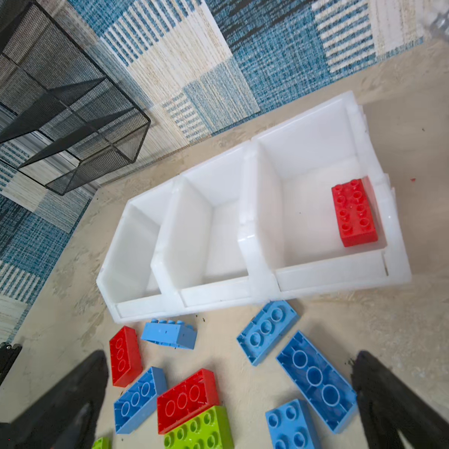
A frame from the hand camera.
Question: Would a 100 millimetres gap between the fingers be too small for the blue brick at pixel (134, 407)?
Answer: no

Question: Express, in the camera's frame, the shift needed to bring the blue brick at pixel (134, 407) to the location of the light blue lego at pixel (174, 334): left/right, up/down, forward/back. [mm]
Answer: right by 45 millimetres; up by 78 millimetres; forward by 3 millimetres

